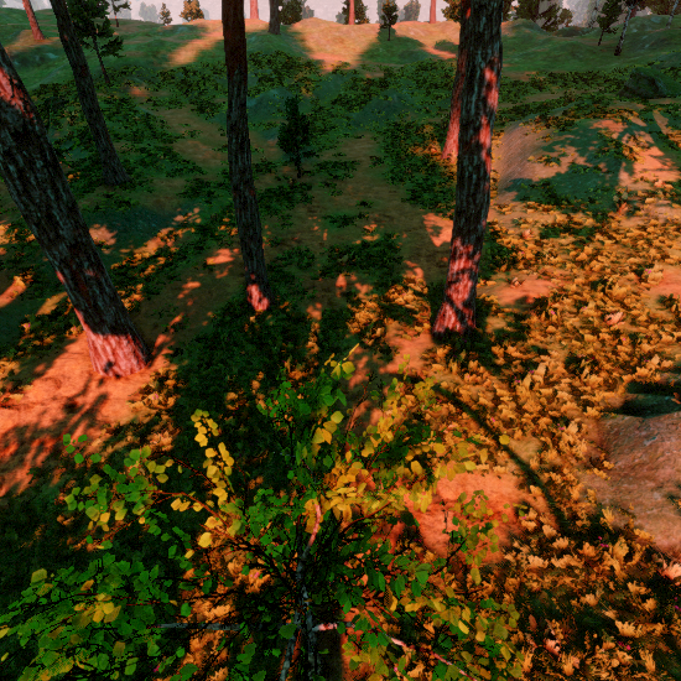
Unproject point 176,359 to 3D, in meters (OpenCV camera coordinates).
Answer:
(-4.36, 0.49, 10.73)

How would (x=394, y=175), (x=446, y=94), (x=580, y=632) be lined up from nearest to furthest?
(x=580, y=632) → (x=394, y=175) → (x=446, y=94)

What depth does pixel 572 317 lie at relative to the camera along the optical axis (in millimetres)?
10325

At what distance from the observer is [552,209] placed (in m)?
14.6

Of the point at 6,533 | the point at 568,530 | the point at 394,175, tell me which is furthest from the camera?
the point at 394,175

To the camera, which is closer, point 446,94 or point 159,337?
point 159,337

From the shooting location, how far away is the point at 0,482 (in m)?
8.22

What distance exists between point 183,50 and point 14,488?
36.9 m

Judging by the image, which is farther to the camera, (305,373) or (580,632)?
(305,373)

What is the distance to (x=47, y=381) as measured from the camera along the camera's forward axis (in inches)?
394

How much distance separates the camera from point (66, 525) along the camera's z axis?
747cm

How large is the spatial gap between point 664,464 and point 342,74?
32.2 meters

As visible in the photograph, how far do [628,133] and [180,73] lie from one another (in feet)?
101

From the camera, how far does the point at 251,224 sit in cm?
1055

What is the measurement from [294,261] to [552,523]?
1097 cm

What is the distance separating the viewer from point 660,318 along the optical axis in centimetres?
975

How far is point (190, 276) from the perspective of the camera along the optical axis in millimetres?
13371

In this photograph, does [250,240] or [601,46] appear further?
[601,46]

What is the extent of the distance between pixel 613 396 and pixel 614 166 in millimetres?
10957

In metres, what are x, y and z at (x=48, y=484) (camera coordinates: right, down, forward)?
(-5.82, 2.86, 8.21)

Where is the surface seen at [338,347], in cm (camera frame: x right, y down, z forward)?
(-4, 16, 1086)

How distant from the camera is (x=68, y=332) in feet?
36.9

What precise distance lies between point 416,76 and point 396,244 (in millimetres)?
21774
